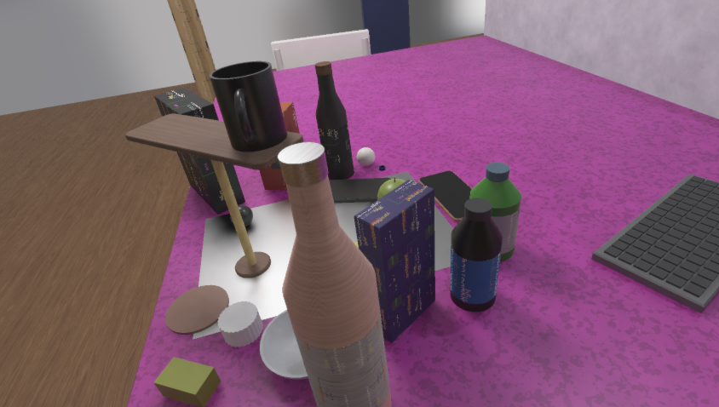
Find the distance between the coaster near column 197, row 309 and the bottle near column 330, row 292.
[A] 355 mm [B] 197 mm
[A]
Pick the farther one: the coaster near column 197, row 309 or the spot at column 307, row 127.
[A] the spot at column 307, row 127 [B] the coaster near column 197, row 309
[A]
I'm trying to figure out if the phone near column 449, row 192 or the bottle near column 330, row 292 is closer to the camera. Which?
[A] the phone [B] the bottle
[B]
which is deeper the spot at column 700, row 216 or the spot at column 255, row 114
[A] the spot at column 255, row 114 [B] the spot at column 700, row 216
[B]
